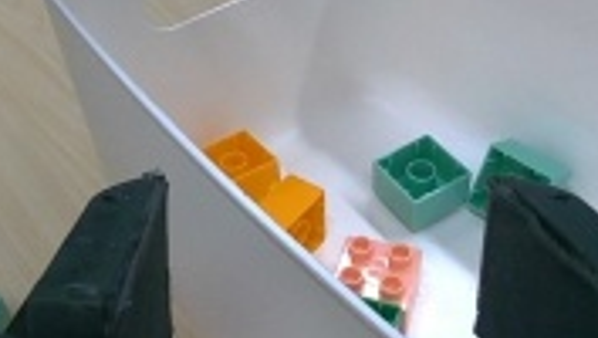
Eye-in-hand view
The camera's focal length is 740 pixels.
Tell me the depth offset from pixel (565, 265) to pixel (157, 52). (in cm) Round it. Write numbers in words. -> Twenty-three centimetres
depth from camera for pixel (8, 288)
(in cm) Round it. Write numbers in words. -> Thirty-three centimetres
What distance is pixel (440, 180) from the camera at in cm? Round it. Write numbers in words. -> Thirty-four centimetres
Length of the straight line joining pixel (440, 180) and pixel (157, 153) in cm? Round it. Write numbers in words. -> Seventeen centimetres
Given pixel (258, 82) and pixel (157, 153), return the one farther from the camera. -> Pixel (258, 82)
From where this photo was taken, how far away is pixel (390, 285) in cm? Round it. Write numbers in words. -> Twenty-eight centimetres
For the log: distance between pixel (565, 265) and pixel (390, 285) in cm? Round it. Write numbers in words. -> Twenty-one centimetres
